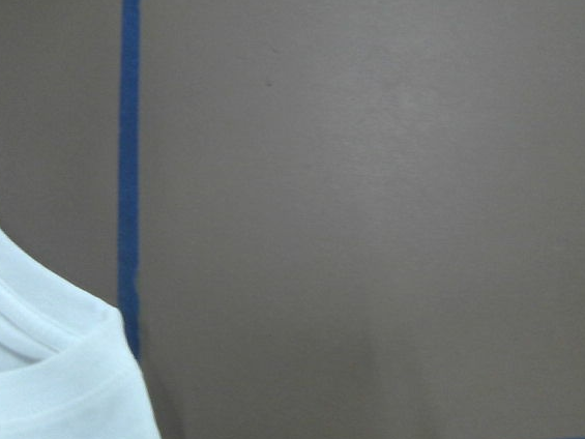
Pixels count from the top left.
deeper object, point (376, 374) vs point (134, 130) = Point (134, 130).
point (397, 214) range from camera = 23.5 cm.
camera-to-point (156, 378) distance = 20.7 cm.
